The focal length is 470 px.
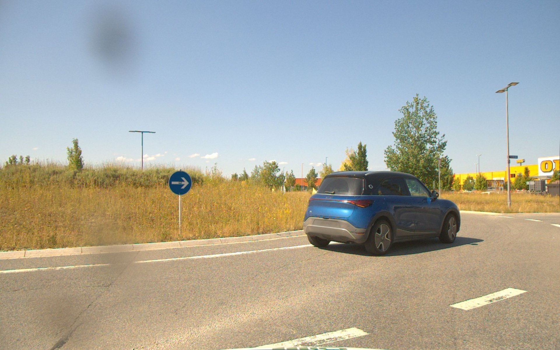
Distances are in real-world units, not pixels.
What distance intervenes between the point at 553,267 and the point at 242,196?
1065cm

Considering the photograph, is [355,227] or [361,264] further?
[355,227]

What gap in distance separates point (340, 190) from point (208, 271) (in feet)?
10.2

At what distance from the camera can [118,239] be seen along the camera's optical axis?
10.8m

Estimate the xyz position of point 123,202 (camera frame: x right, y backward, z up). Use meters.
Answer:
(-4.51, -13.20, -0.80)

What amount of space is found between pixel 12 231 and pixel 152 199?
5.54m

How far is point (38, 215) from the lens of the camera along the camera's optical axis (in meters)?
12.5

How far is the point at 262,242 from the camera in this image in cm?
1108

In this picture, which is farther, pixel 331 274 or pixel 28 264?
pixel 28 264

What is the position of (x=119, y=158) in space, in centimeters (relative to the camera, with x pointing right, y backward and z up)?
(-871, -2482, 70)

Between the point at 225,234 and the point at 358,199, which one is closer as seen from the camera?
the point at 358,199

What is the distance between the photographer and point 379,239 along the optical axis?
9.14m

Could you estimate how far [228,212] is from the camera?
1464 centimetres

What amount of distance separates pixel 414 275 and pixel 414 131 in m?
46.8

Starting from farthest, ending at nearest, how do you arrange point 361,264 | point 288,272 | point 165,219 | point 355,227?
point 165,219 → point 355,227 → point 361,264 → point 288,272

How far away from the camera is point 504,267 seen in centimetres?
780

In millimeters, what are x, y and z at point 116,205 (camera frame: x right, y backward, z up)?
(-4880, -13700, -933)

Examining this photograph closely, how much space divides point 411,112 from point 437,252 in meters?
44.3

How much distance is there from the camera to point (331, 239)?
360 inches

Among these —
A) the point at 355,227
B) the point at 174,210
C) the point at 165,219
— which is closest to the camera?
the point at 355,227

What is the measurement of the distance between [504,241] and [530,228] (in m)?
4.25

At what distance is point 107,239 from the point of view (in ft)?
34.7

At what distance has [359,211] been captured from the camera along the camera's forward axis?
8.91 meters
